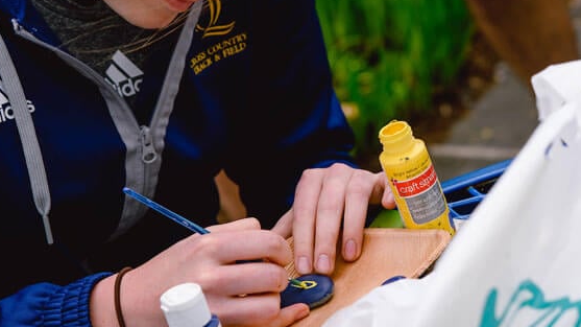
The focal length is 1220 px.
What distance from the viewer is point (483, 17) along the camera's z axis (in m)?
3.01

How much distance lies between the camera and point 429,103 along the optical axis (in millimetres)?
3705

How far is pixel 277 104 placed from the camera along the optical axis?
6.42ft

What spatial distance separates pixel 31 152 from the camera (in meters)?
1.64

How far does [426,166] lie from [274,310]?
0.81 feet

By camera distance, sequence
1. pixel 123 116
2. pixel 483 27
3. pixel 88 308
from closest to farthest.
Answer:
1. pixel 88 308
2. pixel 123 116
3. pixel 483 27

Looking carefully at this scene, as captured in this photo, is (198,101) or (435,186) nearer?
(435,186)

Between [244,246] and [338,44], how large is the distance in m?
2.48

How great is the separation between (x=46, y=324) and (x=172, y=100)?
0.44m

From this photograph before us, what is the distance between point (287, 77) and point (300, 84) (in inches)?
0.9

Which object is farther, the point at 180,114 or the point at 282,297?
the point at 180,114

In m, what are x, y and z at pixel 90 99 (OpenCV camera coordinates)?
(-0.27, -0.09, 1.69)

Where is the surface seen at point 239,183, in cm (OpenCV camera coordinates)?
(-9, 3, 208)

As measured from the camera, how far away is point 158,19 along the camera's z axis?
5.40 feet

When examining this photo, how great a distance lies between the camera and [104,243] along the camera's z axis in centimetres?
182

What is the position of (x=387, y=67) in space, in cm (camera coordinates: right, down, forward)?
(29, -28, 360)

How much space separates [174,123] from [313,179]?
0.27m

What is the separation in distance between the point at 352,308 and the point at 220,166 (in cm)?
83

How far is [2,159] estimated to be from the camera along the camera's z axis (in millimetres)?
1635

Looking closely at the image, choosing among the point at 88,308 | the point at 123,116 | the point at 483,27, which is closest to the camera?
the point at 88,308

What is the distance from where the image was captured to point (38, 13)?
65.0 inches

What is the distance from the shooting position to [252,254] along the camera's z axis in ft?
4.67
